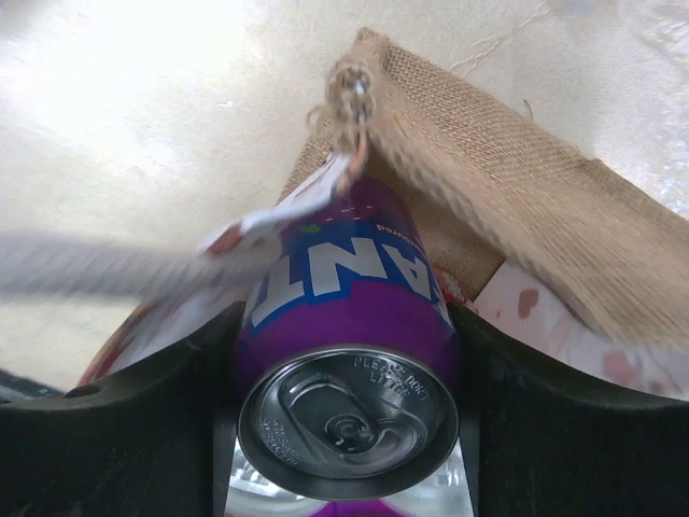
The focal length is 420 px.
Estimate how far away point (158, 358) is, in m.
0.09
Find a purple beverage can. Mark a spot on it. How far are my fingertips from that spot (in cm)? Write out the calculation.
Where the fingertips would meet: at (348, 309), depth: about 15.0 cm
Purple beverage can: at (346, 376), depth: about 9.6 cm
Ahead = object depth - fingertip depth = 9.6 - 15.0 = -5.4 cm
Right of the fingertips: about 0.0 cm
Down from the fingertips: about 1.0 cm
Straight-line distance = sqrt(ahead^2 + right^2 + down^2) = sqrt((-5.4)^2 + 0.0^2 + 1.0^2) = 5.5 cm
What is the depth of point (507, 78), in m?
0.20
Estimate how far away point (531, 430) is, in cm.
7.4
